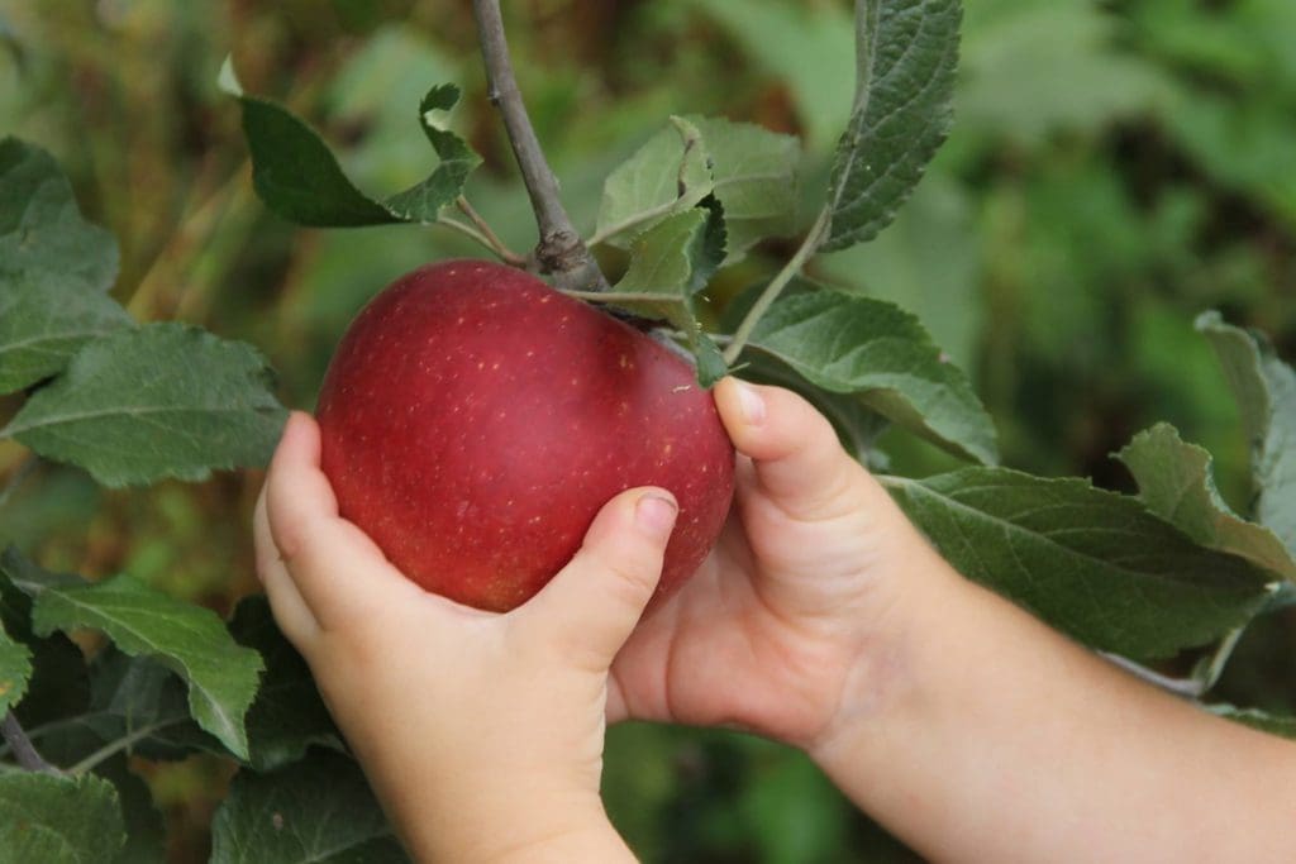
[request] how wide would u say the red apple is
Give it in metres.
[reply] 0.072 m
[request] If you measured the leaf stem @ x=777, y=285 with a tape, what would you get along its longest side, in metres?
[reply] 0.034 m
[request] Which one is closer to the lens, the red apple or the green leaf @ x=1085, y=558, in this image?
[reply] the red apple
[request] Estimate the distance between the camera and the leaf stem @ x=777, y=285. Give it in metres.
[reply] 0.385 m
